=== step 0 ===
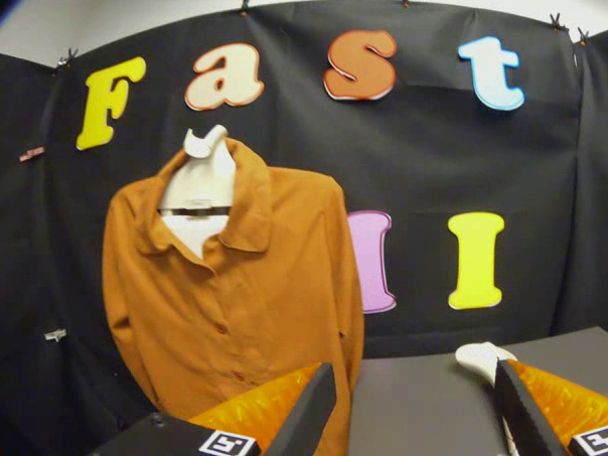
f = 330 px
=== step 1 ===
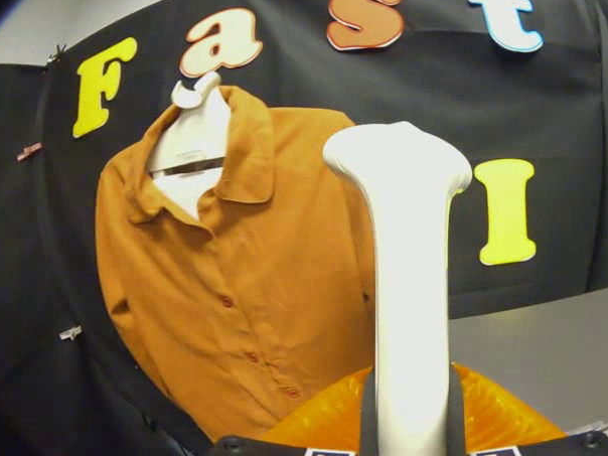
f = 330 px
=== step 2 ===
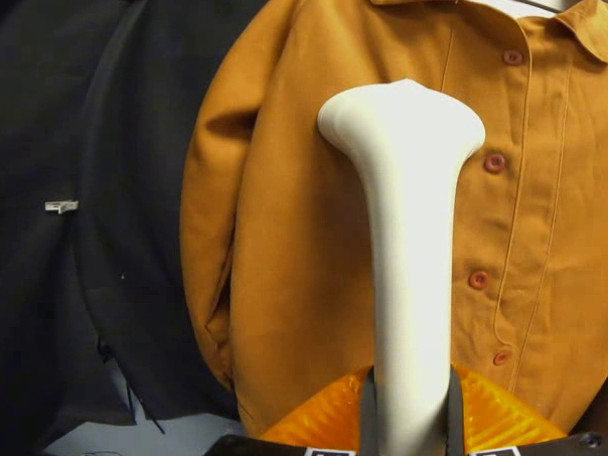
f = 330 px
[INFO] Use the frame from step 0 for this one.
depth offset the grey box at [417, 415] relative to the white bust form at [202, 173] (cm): -10.1
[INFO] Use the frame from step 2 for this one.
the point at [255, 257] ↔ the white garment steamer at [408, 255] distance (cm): 14.7
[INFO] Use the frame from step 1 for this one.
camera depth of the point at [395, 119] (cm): 72.0
